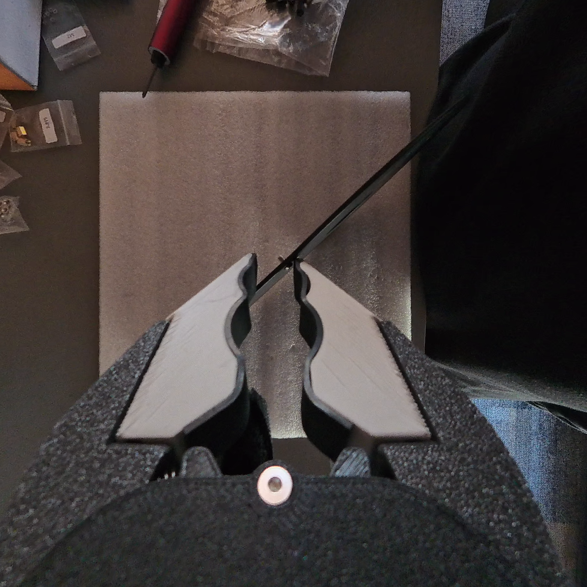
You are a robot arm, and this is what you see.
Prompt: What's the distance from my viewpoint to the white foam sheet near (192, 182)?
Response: 269 millimeters

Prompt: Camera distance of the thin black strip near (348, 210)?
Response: 169 millimeters

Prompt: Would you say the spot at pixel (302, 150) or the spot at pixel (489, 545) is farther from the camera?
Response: the spot at pixel (302, 150)

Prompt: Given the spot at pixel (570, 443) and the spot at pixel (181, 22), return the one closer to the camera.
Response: the spot at pixel (181, 22)

